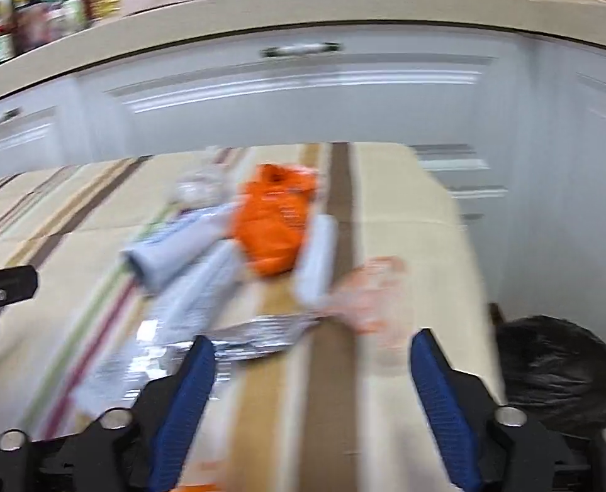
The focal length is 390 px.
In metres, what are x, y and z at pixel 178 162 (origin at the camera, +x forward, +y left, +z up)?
(0.485, 0.165, 0.110)

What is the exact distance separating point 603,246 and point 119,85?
0.81 metres

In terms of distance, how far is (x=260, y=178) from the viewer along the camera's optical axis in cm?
32.5

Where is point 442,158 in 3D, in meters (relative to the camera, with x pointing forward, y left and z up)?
(0.654, -0.250, 0.158)

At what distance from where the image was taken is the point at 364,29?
20.51 inches

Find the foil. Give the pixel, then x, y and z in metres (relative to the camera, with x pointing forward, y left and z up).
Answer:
(257, 333), at (0.196, 0.024, -0.045)

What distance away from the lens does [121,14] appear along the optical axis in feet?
1.97

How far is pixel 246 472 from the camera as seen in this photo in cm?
14.4

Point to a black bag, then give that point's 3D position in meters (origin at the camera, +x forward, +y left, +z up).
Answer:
[565,377], at (0.441, -0.378, -0.191)

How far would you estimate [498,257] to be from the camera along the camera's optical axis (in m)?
0.78

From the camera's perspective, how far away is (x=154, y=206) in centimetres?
37.6

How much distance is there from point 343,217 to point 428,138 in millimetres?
396

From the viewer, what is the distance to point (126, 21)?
0.48 meters

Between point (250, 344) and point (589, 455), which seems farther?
point (250, 344)

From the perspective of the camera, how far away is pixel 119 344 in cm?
21.5

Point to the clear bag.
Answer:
(370, 295)

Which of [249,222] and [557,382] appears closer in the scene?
[249,222]

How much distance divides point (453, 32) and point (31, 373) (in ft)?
2.23

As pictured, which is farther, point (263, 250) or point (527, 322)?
point (527, 322)

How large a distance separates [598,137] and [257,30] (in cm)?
53.5
